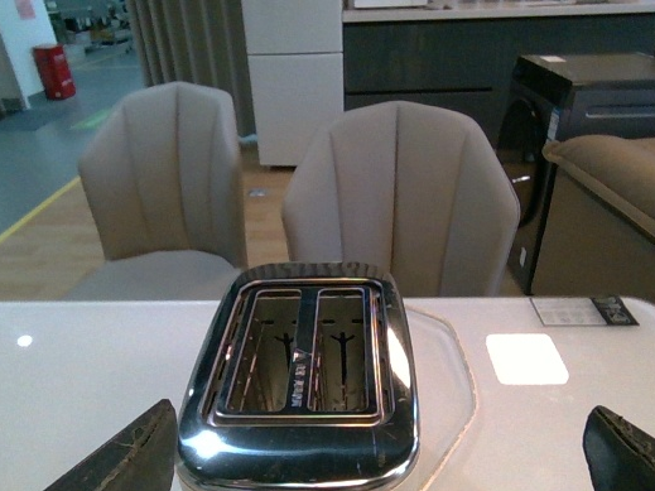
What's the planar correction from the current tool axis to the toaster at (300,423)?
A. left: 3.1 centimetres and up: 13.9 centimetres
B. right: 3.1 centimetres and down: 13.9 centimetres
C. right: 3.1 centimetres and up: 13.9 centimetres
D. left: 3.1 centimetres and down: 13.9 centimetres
D
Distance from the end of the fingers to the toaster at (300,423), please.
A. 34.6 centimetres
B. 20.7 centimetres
B
